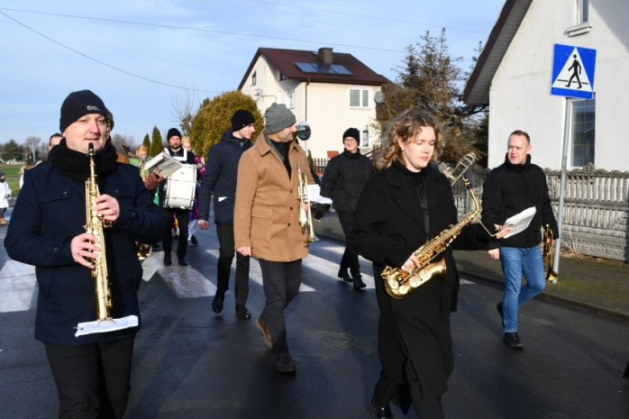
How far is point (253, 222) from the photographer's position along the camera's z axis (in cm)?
611

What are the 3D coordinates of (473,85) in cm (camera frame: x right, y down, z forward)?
(422, -330, 1969)

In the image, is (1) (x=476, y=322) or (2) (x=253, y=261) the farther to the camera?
(2) (x=253, y=261)

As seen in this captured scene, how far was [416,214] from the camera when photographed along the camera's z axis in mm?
4059

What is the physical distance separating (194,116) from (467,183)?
48.8 metres

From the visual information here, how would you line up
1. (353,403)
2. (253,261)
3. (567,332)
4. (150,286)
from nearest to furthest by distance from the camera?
(353,403) → (567,332) → (150,286) → (253,261)

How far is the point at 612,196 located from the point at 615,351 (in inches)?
240

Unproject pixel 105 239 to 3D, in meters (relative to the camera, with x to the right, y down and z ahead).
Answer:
(-0.98, 0.14, 3.56)

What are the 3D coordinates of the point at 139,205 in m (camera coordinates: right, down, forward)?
(-0.89, -0.02, 3.81)

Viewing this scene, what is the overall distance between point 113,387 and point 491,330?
4688 millimetres

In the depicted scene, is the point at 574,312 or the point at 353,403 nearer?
the point at 353,403

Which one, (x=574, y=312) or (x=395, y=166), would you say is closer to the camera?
(x=395, y=166)

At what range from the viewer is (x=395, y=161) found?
415 cm

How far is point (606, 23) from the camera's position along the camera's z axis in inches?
591

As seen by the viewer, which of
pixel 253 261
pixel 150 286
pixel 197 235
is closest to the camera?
pixel 150 286

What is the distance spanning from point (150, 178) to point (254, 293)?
524 cm

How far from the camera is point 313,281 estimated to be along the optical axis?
10.4 meters

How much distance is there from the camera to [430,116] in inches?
163

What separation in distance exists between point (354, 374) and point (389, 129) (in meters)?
2.46

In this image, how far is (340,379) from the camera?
226 inches

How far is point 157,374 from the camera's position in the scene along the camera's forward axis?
5.96 meters

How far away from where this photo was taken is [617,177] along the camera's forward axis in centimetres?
1191

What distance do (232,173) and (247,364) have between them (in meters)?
2.61
